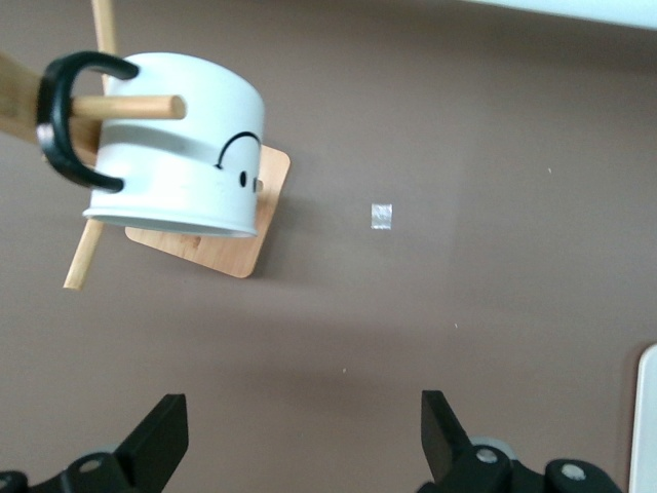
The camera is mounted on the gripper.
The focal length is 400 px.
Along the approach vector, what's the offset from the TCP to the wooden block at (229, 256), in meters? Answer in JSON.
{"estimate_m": 0.310}
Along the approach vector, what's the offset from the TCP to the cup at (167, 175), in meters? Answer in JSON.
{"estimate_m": 0.037}
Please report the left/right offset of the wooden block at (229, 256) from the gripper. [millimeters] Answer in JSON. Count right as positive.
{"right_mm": -111}
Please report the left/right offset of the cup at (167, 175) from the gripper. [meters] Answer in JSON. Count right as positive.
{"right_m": -0.070}
